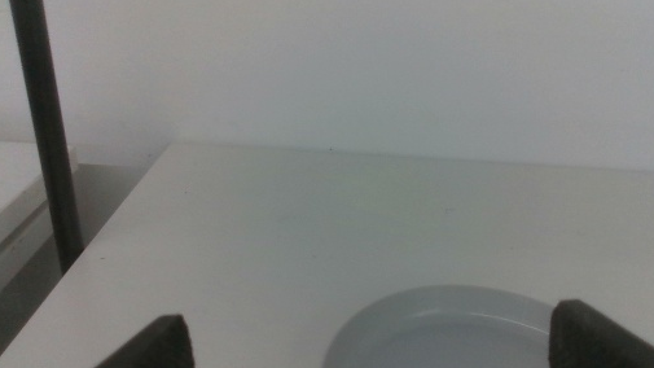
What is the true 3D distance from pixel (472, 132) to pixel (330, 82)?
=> 0.16 m
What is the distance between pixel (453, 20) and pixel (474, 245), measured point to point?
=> 0.23 m
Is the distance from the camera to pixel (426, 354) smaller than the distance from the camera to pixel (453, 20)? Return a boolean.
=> True
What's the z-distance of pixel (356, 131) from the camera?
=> 0.63 m
